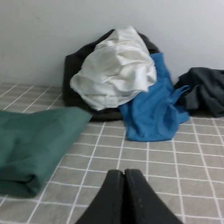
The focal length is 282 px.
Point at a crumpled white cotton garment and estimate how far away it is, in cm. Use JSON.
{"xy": [115, 74], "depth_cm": 63.7}
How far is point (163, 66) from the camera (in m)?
0.696
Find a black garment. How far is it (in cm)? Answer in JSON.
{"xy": [72, 93], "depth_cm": 67.7}
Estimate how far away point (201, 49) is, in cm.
72.6
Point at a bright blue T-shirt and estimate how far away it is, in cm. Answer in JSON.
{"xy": [152, 115], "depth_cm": 62.3}
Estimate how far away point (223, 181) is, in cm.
45.2
